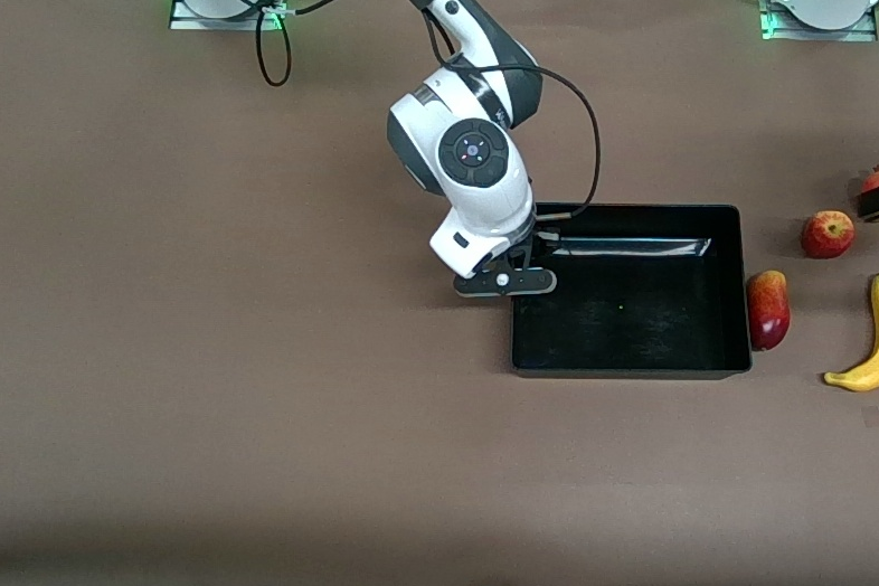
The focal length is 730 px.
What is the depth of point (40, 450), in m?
1.028
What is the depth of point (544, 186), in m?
1.163
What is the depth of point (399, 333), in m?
1.085
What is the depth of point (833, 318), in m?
1.087
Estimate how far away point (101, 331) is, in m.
1.085
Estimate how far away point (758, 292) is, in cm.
105.6
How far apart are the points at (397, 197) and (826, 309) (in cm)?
68.0
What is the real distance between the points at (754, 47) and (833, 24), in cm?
14.6
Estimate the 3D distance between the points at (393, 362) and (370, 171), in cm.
31.7
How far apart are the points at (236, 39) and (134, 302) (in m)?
0.482
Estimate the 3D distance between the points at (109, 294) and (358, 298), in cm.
37.9
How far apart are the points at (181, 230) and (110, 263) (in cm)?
11.5
